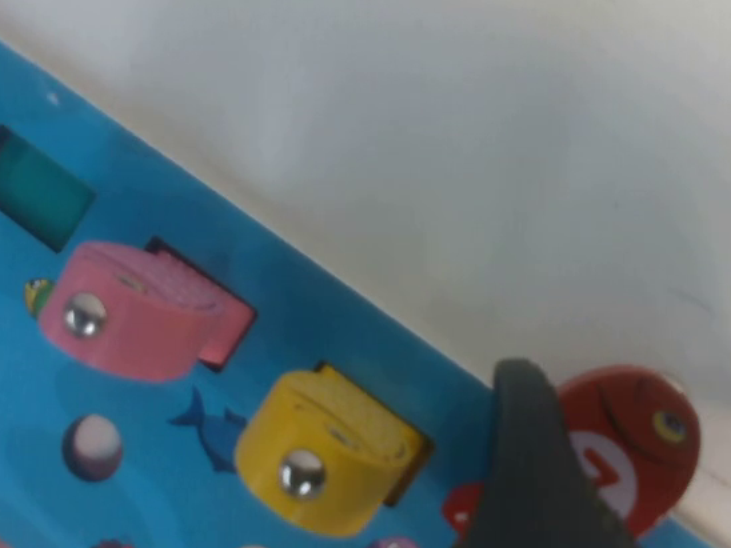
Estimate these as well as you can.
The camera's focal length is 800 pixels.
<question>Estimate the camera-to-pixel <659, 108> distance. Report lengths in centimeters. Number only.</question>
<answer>14.5</answer>
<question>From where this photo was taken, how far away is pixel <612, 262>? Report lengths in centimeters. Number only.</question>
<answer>14.6</answer>
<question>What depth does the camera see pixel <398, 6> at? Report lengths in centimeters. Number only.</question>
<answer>15.6</answer>
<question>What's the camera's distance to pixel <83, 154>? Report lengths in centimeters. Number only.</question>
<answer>16.2</answer>
